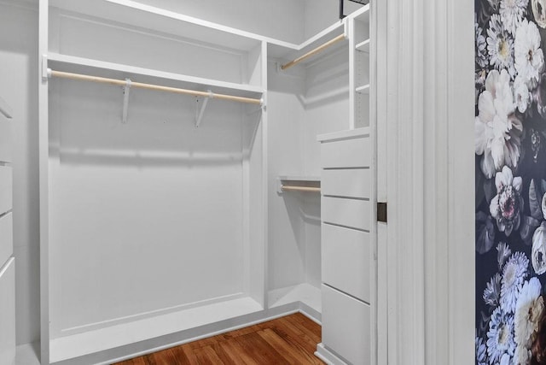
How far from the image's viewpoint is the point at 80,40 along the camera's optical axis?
1.97 metres

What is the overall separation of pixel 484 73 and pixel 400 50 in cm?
32

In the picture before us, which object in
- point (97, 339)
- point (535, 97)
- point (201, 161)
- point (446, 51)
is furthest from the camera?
point (201, 161)

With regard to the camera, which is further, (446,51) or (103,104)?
(103,104)

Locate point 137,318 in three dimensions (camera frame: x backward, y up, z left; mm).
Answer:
(-2145, -903, 900)

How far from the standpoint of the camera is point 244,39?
229 cm

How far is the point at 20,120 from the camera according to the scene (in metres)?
1.82

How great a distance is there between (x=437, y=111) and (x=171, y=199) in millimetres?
1809

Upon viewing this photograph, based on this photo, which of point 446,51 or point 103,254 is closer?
point 446,51

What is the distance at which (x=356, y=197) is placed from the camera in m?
1.61

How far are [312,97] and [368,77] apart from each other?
77 cm

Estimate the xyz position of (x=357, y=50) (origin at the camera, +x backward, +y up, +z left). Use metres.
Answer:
(-2.02, 0.82, -0.53)

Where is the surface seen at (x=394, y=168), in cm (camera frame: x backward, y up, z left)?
(-104, 4, -39)

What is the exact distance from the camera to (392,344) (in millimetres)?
1061

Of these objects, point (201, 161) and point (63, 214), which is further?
point (201, 161)

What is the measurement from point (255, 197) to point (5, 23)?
71.1 inches

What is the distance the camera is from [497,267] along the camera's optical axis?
1.16m

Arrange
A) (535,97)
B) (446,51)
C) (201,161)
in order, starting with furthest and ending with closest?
(201,161) > (535,97) > (446,51)

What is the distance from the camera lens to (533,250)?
1.38m

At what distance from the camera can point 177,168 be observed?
2.29 meters

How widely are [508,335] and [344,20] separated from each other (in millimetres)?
1856

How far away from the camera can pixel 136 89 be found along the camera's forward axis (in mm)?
2121

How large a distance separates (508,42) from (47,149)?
2128mm
